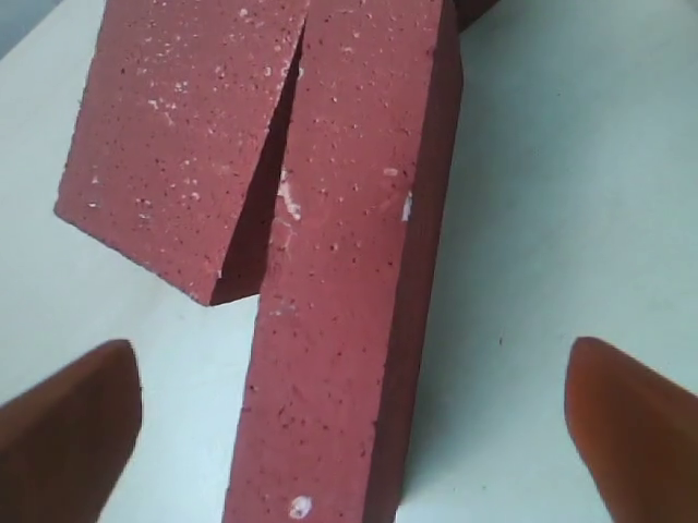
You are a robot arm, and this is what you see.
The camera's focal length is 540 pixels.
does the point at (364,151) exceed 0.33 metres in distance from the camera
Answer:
No
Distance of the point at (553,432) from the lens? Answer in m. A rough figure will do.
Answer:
0.27 metres, roughly.
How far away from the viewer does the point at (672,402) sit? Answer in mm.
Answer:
Looks like 87 millimetres.
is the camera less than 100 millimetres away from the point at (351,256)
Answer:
No
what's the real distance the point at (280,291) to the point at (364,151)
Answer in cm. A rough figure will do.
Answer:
That's roughly 6 centimetres.
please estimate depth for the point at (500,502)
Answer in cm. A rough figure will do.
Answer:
28 centimetres.
